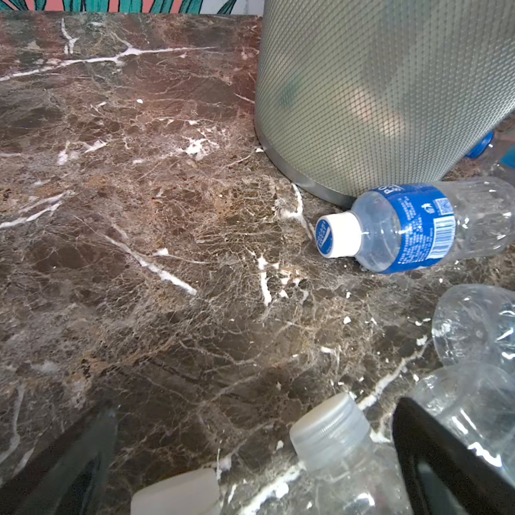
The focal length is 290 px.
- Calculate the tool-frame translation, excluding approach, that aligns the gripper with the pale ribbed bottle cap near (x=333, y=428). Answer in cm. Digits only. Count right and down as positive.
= [4.1, 5.0]
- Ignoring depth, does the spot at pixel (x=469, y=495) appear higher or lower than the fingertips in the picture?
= lower
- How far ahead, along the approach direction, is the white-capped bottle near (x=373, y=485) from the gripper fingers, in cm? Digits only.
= 3.4
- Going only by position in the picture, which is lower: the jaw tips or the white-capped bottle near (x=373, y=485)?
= the white-capped bottle near (x=373, y=485)
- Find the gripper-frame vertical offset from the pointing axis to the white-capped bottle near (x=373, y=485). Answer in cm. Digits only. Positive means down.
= 11.0
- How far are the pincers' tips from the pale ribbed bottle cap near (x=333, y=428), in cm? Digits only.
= 7.0
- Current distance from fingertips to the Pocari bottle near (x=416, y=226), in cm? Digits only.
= 16.8
